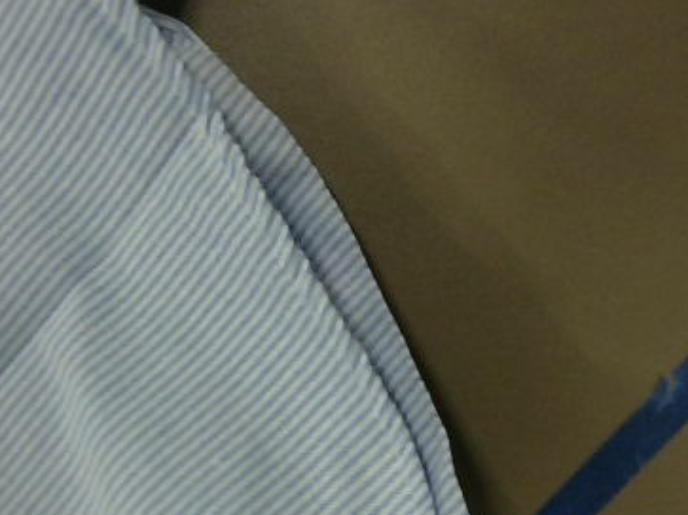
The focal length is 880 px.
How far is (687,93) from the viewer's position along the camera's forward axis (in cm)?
18.3

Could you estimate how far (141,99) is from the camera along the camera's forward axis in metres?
0.19

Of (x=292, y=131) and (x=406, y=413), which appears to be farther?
(x=292, y=131)

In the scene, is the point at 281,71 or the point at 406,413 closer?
the point at 406,413

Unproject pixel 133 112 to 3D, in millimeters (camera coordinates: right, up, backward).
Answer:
(-44, 31, -190)

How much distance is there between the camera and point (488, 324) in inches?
7.58

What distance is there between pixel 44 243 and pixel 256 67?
0.199 ft

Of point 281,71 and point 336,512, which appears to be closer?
point 336,512

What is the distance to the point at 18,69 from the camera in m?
0.20

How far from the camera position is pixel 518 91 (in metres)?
0.19

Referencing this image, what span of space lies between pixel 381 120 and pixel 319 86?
0.053 feet

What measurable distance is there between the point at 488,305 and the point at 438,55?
5.6 cm

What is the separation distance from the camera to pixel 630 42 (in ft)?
0.61

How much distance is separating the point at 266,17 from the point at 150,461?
0.10m

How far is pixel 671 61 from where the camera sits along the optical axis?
0.602ft

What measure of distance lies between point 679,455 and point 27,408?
0.14m

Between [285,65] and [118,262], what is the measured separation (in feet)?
0.19

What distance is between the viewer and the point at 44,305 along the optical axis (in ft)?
0.64

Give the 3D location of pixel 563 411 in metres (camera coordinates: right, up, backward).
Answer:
(0.049, -0.034, -0.190)

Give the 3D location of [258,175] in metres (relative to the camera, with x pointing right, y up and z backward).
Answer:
(-0.018, 0.017, -0.187)

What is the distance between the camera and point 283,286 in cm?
18.1
